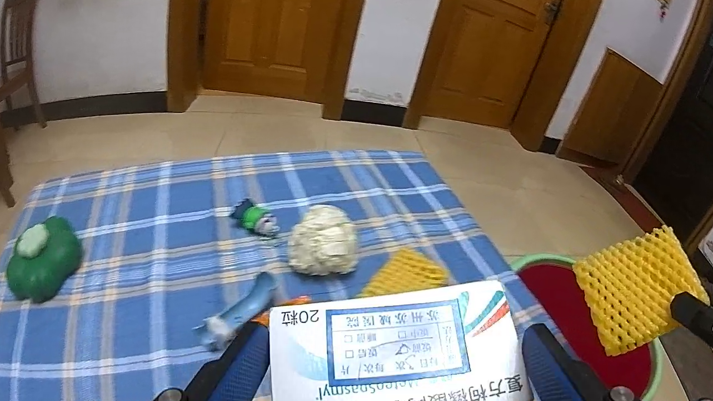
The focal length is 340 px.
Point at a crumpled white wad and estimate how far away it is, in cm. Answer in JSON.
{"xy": [323, 247], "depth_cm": 26.0}
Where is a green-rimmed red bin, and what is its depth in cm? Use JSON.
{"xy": [639, 367], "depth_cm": 32.9}
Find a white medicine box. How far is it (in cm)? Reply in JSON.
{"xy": [395, 359], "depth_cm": 10.7}
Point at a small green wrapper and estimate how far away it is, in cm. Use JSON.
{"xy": [253, 220], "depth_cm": 29.5}
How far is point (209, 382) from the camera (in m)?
0.07
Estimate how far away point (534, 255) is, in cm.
41.9
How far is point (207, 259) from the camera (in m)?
0.26
